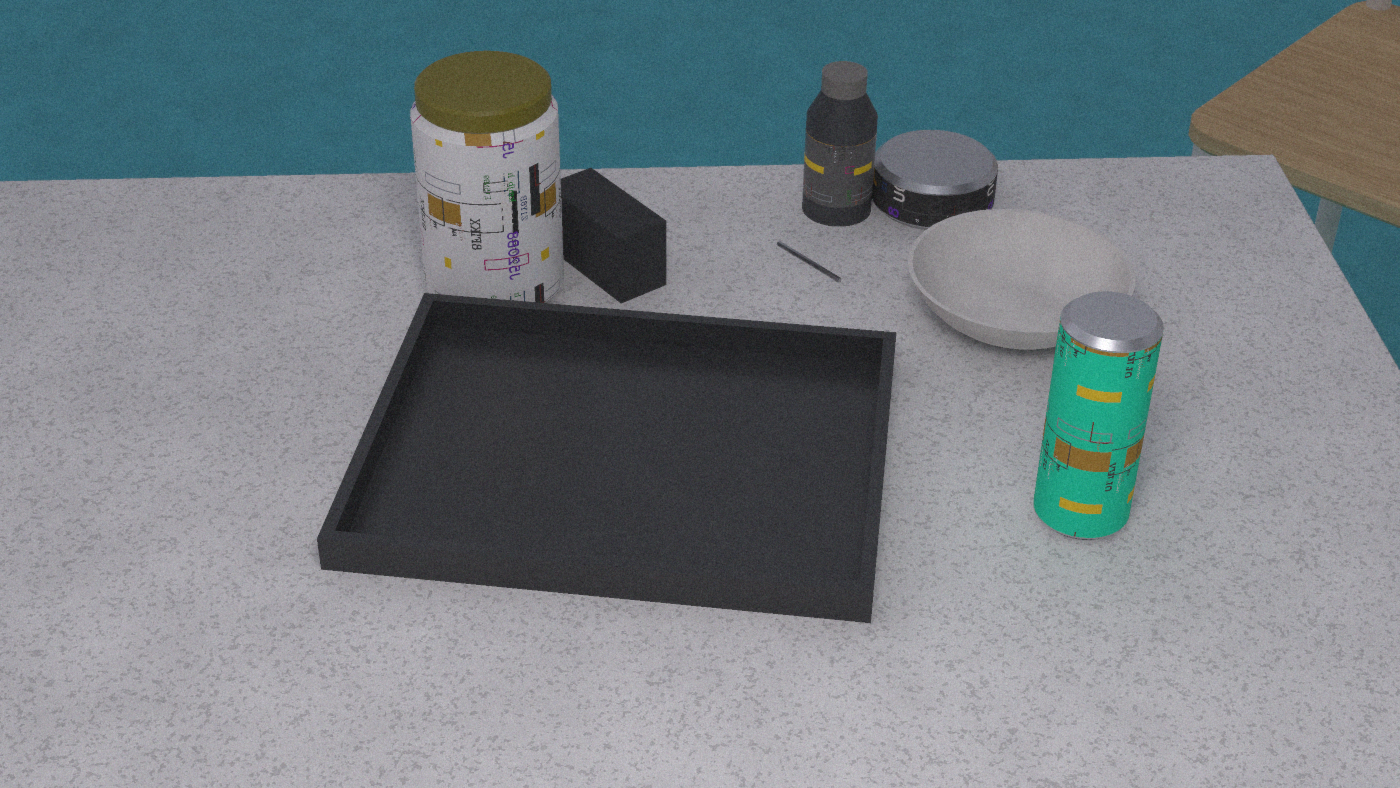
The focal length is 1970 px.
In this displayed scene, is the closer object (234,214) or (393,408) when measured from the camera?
(393,408)

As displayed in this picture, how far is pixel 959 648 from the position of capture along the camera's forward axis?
101.5 cm

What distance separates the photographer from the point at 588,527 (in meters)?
1.084

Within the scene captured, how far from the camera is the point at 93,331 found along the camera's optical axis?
1.233 m

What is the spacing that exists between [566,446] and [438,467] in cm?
7.5

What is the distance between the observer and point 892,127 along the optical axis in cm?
300.0

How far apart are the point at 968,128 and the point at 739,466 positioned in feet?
6.437

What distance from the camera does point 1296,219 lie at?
1357 mm

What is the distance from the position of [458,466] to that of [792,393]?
0.206 metres

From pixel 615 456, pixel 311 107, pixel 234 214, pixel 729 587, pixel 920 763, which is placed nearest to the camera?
pixel 920 763

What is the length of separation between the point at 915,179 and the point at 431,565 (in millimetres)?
465

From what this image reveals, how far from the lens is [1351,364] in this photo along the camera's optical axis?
122.0 centimetres

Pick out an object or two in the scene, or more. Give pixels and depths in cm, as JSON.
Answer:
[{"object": "can", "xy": [1096, 414], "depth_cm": 102.9}, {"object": "bottle", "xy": [840, 148], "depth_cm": 130.6}]

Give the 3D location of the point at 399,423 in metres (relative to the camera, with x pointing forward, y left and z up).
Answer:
(1.157, 0.176, -0.017)

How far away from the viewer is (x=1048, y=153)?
2.941 metres

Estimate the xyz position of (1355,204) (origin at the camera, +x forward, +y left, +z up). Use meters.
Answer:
(1.981, -0.658, 0.190)

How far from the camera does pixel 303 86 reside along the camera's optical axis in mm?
3083

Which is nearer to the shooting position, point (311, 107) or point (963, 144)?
point (963, 144)
